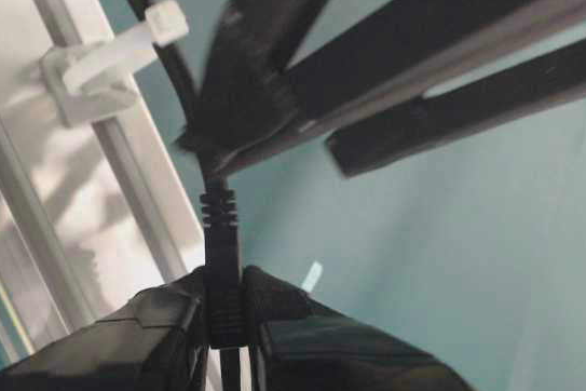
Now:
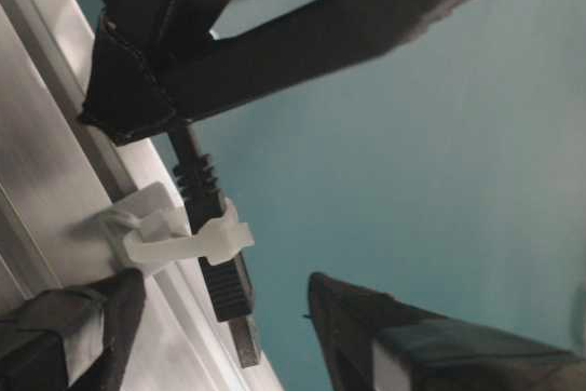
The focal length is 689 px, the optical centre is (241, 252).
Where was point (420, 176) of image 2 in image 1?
[492, 379]
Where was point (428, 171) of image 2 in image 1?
[499, 373]
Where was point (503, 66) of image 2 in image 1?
[568, 267]
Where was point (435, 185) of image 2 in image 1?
[505, 386]
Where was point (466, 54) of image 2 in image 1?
[535, 260]
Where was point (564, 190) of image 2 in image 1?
out of view
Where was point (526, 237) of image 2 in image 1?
out of view
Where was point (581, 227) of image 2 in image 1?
out of view
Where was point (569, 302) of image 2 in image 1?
out of view
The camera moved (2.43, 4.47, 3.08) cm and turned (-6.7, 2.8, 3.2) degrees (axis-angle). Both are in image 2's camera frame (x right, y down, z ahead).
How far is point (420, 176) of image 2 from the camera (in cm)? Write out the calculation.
Match in image 1: (492, 379)
Lens distortion: small
Corrected for the turn = (492, 379) rotated by (6.7, -2.8, -3.2) degrees = (456, 283)
Shift in y = 283 - 176 = 107 px
Pixels from centre = 283 - 252 = 31 px
Depth = (focal length * move down - pixels from centre * move ahead) / shift = (689 * 4.47 - 31 * 3.08) / 107 = (3079.83 - 95.48) / 107 = 2984.35 / 107 = 27.9 cm
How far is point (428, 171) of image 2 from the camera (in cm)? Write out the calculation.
Match in image 1: (499, 373)
Lens distortion: small
Corrected for the turn = (499, 373) rotated by (6.7, -2.8, -3.2) degrees = (462, 277)
Shift in y = 277 - 171 = 106 px
Pixels from centre = 277 - 252 = 25 px
Depth = (focal length * move down - pixels from centre * move ahead) / shift = (689 * 4.47 - 25 * 3.08) / 106 = (3079.83 - 77) / 106 = 3002.83 / 106 = 28.3 cm
